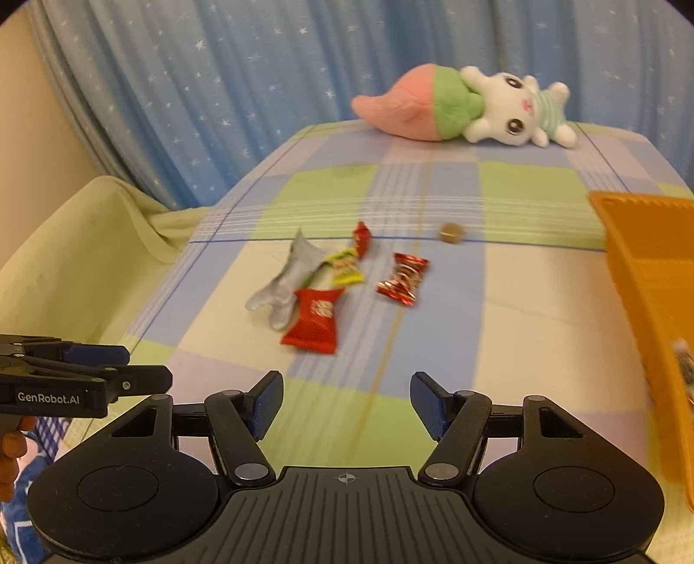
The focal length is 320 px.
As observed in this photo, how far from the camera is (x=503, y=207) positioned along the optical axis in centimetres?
33.1

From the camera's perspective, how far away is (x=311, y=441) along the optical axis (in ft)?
0.721

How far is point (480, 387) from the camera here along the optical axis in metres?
0.213

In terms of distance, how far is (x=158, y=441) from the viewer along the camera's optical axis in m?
0.061

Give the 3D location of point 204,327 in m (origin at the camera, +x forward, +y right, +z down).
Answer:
(0.329, -0.153, 0.029)

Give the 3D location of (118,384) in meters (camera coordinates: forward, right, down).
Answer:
(0.149, -0.130, 0.048)

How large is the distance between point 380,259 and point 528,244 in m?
0.154

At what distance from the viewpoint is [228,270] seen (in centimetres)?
38.6

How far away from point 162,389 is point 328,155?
488mm

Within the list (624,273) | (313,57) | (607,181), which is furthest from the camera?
(313,57)

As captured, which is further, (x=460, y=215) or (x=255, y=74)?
(x=255, y=74)

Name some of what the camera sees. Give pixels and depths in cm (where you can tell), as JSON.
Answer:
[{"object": "shiny red candy", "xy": [403, 280], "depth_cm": 28.2}, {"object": "yellow packet", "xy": [344, 268], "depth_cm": 31.7}, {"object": "small red candy", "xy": [361, 239], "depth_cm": 32.7}, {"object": "pale yellow-green covered seat", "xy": [87, 251], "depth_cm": 88.9}, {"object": "large red packet", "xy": [314, 320], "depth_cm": 27.0}, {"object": "orange basket", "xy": [641, 277]}]

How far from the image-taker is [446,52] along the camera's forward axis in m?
0.494

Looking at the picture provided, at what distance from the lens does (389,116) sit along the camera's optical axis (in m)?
0.469

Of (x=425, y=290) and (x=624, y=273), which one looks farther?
(x=425, y=290)

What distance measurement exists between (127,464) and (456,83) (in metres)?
0.541

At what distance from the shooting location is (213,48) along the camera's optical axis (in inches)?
24.39

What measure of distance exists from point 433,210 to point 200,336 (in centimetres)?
29.5
